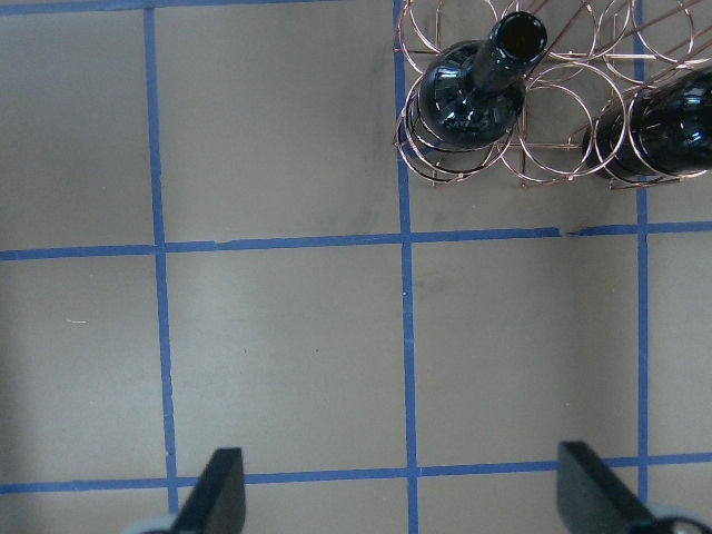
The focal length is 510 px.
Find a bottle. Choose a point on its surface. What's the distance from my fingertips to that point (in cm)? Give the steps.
Where the fingertips would meet: pixel (397, 456), depth ≈ 16.0 cm
Bottle: pixel (471, 94), depth ≈ 32.0 cm
Ahead = object depth - fingertip depth = 32.0 - 16.0 = 16.0 cm
Right of the fingertips ≈ 5.7 cm
Down from the fingertips ≈ -16.6 cm
Total distance = sqrt(ahead^2 + right^2 + down^2) = sqrt(16.0^2 + 5.7^2 + (-16.6)^2) = 23.7 cm
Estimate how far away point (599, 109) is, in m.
0.506
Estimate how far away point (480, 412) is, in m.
0.522
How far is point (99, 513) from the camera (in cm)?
52.3
